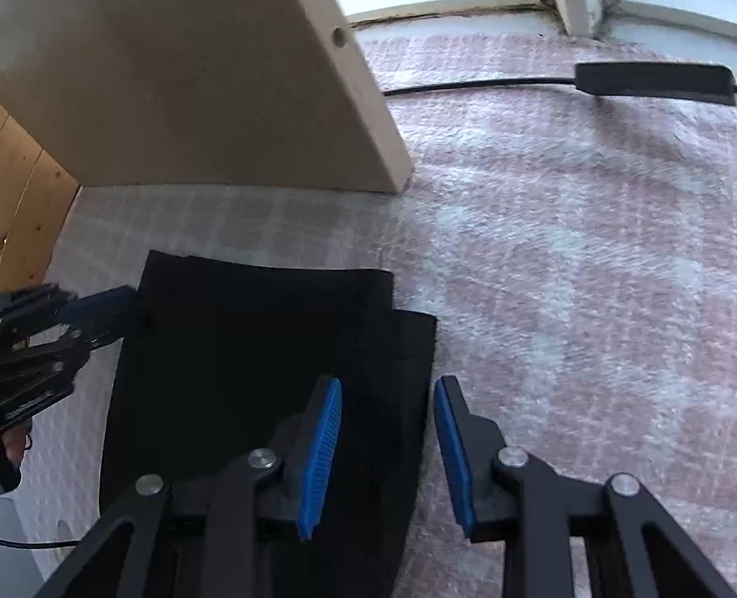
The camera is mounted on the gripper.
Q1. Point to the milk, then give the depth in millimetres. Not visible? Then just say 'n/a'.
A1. n/a

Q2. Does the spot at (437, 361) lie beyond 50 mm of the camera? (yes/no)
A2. yes

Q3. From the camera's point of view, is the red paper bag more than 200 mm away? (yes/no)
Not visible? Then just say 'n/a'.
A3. n/a

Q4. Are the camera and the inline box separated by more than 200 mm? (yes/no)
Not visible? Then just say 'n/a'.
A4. no

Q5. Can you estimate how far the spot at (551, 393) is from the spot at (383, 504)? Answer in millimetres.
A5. ~70 mm

